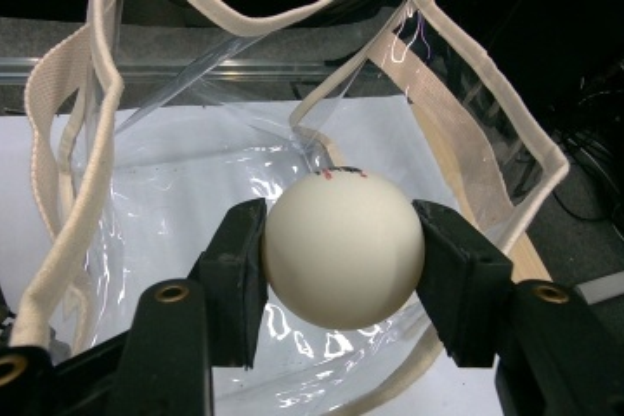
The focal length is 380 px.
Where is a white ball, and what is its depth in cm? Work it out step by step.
Location: (342, 240)
Endpoints: (264, 248), (423, 248)
Apparent size = 423 - 264 = 159 px
Physical size ≈ 3.6 cm
Depth = focal length * physical size / apparent size = 380 * 3.6 / 159 = 8.6 cm
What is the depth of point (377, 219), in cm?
8.2
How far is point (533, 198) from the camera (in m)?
0.15
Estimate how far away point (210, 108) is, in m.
0.37
